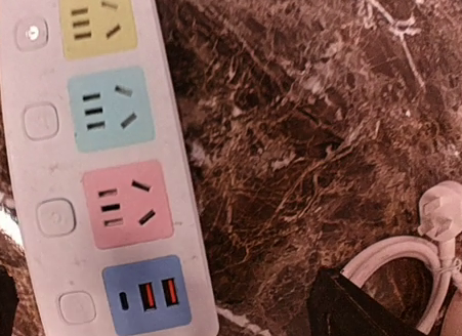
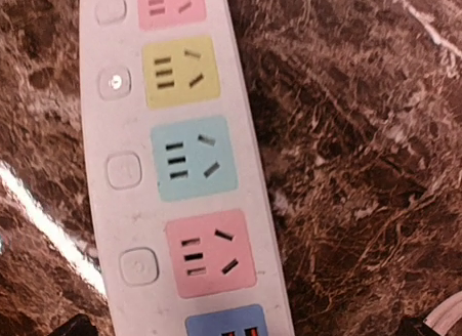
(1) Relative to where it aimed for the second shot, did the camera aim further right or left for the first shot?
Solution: right
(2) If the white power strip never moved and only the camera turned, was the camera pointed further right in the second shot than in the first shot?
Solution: no
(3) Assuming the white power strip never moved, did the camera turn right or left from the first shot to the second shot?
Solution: left
